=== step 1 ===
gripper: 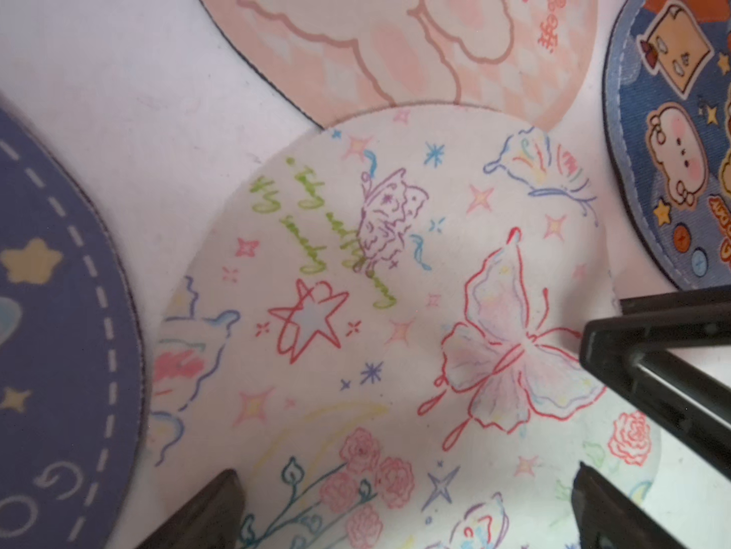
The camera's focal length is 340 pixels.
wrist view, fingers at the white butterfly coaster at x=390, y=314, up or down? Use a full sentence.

In my own camera frame, to point at the white butterfly coaster at x=390, y=314 I have to go up.

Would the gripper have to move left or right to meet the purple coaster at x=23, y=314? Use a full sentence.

Relative to my fingers, the purple coaster at x=23, y=314 is on my left.

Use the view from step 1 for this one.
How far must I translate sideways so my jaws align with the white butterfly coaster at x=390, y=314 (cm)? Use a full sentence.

The arm's lateral step to align the jaws with the white butterfly coaster at x=390, y=314 is 0.4 centimetres left.

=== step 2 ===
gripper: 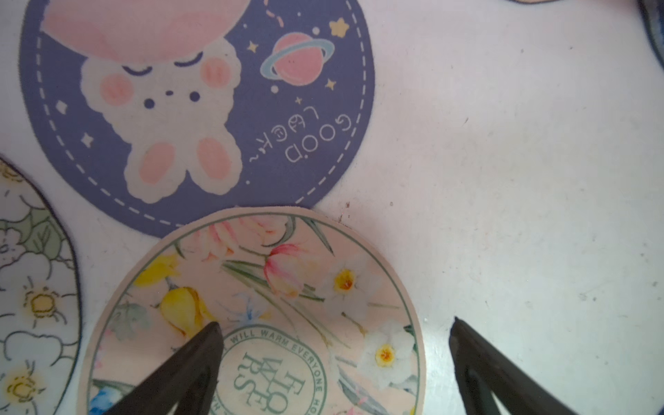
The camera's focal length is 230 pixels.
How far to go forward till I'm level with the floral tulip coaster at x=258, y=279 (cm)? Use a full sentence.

The gripper's remaining advance to be level with the floral tulip coaster at x=258, y=279 is 3.2 centimetres.

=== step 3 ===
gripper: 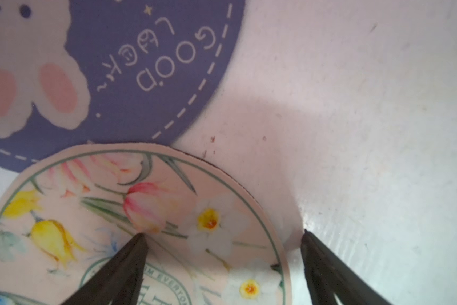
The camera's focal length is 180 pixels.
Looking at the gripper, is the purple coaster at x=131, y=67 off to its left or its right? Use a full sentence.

The lateral correction needed for the purple coaster at x=131, y=67 is to the left.

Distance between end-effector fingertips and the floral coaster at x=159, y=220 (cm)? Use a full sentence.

The distance separating the floral coaster at x=159, y=220 from the fingertips is 3.5 centimetres.

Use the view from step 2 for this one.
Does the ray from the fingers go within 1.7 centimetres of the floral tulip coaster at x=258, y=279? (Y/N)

N

